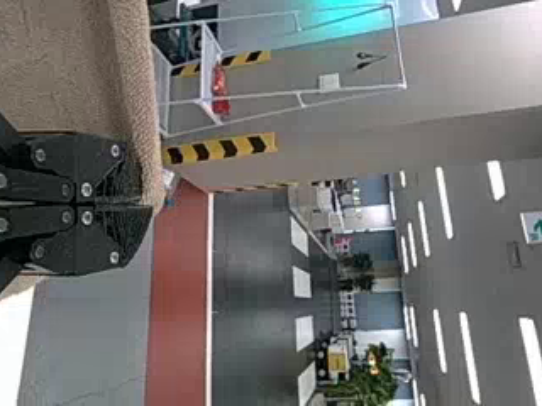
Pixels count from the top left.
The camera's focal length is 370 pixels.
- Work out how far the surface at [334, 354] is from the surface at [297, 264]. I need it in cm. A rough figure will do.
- Looks like 257 centimeters.
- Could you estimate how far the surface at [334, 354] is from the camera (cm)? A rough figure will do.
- Somewhere near 822 centimeters.
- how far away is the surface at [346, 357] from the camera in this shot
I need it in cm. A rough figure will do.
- 815 centimeters, roughly.
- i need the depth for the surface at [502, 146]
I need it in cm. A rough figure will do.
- The surface at [502, 146] sits about 238 centimeters away.
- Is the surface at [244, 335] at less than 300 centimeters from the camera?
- No.
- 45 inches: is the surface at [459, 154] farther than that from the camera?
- Yes.
